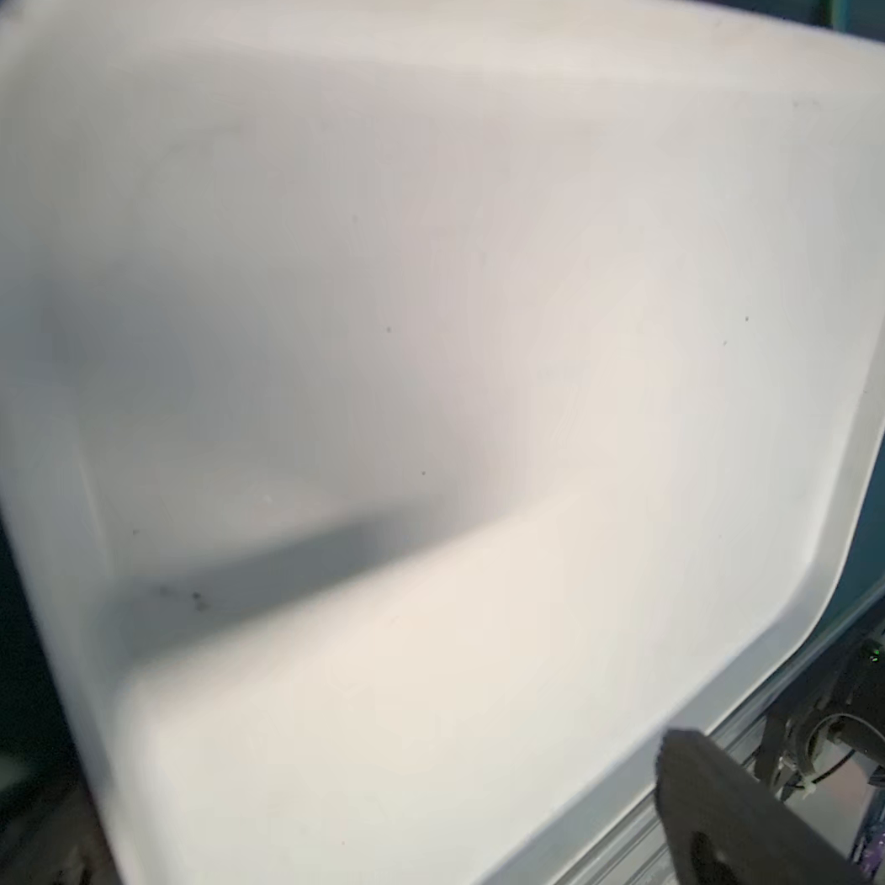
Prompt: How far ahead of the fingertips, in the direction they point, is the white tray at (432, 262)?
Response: 3 centimetres along the approach axis.

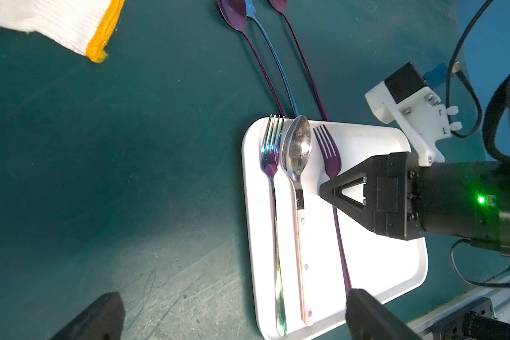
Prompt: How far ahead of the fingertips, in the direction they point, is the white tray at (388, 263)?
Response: 16 centimetres along the approach axis.

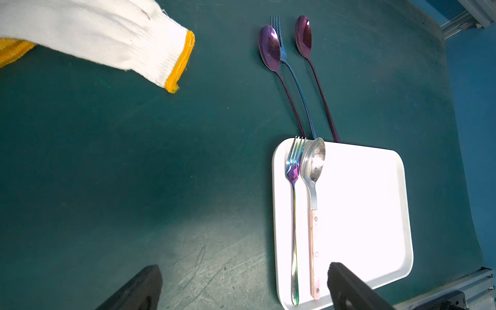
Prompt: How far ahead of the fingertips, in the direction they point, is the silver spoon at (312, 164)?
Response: 15 centimetres along the approach axis.

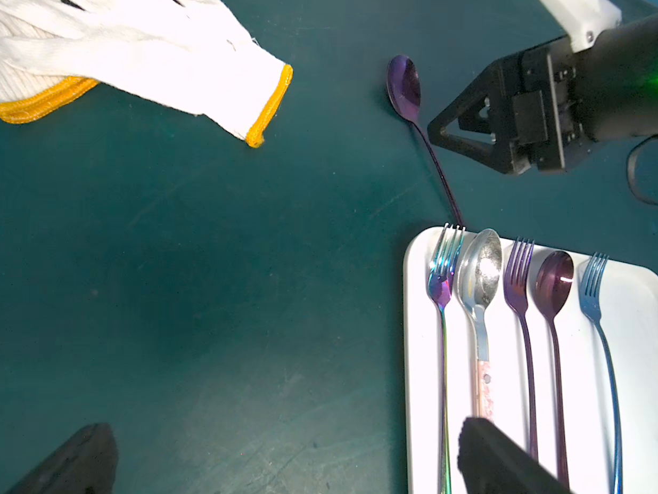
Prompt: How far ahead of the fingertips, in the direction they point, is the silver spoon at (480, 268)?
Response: 17 centimetres along the approach axis.

